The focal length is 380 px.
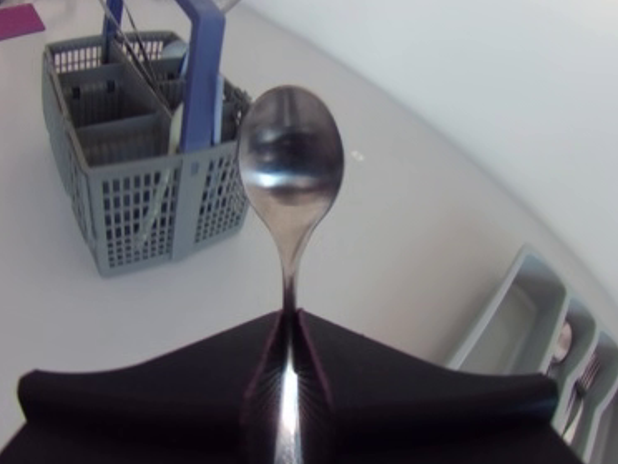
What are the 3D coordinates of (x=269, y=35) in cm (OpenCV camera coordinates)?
(-8.7, -45.4, 79.0)

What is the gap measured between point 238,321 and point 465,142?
58.1cm

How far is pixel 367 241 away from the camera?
1.361 feet

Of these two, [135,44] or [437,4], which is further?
[437,4]

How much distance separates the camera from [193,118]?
0.707 feet

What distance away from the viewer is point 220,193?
288mm

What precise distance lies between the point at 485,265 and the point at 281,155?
0.444 m

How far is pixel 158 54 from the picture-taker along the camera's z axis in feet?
1.225

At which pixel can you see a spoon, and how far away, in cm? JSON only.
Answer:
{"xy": [293, 150], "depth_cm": 9.6}

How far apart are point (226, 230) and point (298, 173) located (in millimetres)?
250

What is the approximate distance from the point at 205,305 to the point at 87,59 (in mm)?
286

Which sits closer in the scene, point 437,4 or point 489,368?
point 489,368

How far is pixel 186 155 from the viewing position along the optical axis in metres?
0.228

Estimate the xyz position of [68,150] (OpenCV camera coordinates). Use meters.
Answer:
(-0.172, -0.058, 0.228)

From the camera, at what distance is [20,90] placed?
0.394 metres

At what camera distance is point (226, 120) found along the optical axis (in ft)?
1.001

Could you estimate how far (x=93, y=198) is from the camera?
20.9cm
